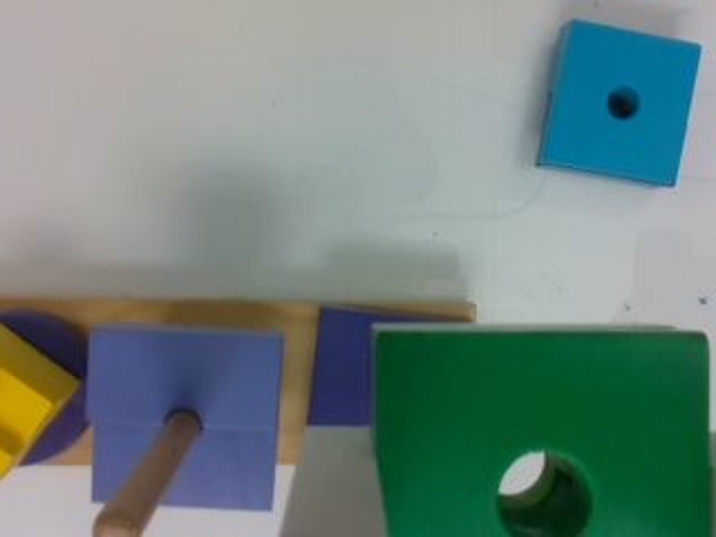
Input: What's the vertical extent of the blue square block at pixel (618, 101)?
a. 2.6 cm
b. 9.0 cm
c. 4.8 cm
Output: a
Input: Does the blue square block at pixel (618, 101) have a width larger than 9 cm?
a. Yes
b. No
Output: b
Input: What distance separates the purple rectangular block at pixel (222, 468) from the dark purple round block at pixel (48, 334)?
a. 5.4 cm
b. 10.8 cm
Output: b
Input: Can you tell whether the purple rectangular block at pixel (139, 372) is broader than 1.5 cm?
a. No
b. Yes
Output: b
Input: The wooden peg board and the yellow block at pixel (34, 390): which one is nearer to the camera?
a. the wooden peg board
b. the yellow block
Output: b
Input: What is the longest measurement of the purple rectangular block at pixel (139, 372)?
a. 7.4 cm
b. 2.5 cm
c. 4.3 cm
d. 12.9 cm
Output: a
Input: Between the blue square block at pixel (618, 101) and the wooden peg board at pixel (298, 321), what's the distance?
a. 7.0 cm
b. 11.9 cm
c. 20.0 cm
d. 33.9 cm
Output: c
